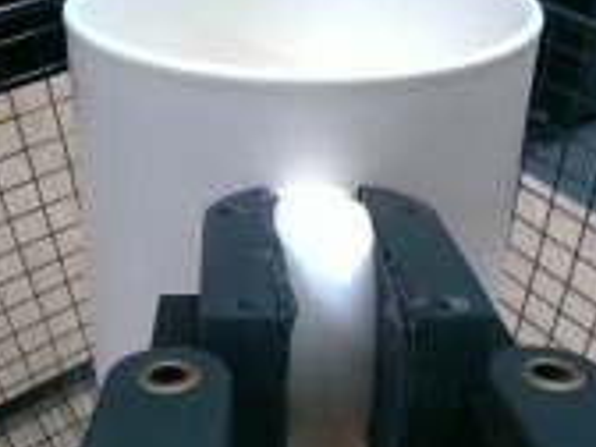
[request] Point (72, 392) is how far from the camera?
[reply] 30.8 cm.
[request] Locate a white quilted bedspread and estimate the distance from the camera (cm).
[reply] This image doesn't seem to have a white quilted bedspread in it.
